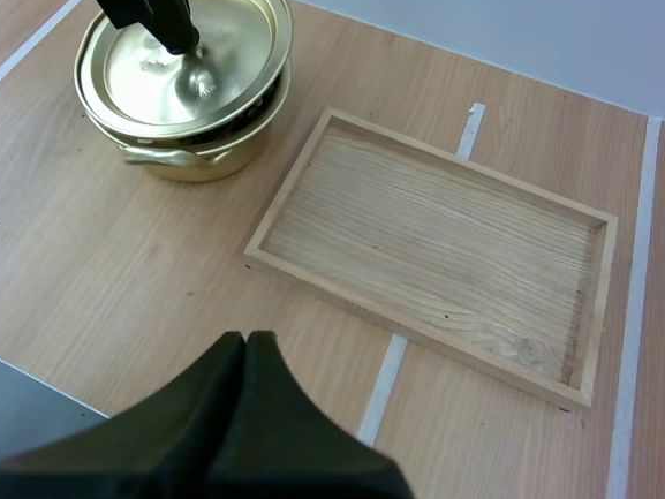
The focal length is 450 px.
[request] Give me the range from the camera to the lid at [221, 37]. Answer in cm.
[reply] Approximately 34.6 centimetres.
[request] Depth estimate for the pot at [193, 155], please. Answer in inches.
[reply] Approximately 12.4 inches.
